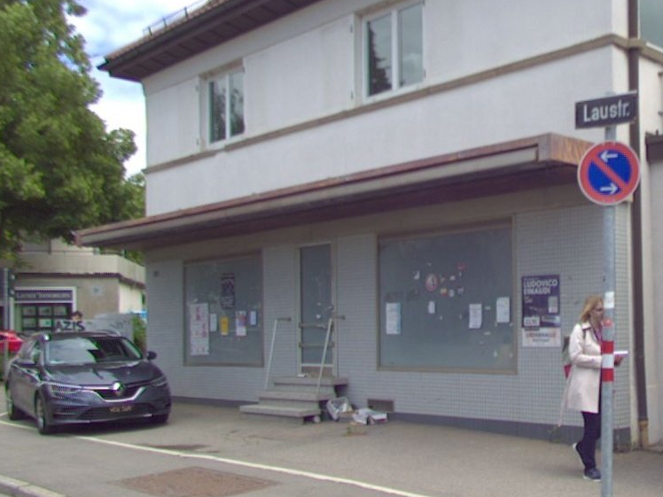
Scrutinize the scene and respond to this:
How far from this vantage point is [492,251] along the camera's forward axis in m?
11.0

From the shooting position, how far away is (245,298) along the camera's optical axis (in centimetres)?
1548

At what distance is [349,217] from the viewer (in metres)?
13.1

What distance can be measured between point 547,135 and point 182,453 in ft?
18.8

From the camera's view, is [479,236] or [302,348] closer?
[479,236]

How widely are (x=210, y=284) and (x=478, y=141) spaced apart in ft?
22.2

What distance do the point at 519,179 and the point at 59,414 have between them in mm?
7462

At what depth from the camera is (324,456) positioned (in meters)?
10.0

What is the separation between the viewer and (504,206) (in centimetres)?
1072

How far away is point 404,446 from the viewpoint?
1031 centimetres

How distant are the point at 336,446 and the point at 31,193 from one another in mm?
15422

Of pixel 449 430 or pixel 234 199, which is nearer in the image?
pixel 449 430

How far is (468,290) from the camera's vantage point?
11.2 m

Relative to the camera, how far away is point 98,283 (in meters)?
39.6

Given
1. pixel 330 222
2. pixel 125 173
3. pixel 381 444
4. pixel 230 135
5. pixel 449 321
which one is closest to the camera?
pixel 381 444

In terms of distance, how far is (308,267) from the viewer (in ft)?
46.6

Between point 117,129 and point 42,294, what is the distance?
14.7 m

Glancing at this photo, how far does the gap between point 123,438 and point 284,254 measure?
12.0ft

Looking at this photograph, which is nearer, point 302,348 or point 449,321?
point 449,321

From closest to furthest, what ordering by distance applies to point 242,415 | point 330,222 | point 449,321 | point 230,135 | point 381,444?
point 381,444 < point 449,321 < point 330,222 < point 242,415 < point 230,135

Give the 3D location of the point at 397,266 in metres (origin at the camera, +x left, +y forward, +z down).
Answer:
(-0.95, 12.57, 0.25)

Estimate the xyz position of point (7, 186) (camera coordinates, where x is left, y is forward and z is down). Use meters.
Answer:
(7.81, 23.82, -1.42)

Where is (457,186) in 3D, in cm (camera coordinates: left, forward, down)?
(-149, 1035, -71)
